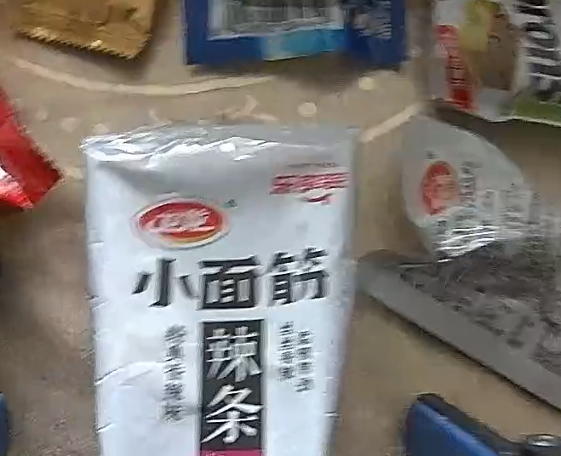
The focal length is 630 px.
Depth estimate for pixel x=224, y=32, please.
~18.2 cm.
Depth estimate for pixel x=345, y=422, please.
~14.9 cm.
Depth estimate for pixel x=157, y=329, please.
~12.8 cm.
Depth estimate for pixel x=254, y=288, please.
~13.2 cm.
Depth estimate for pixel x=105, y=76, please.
~18.5 cm.
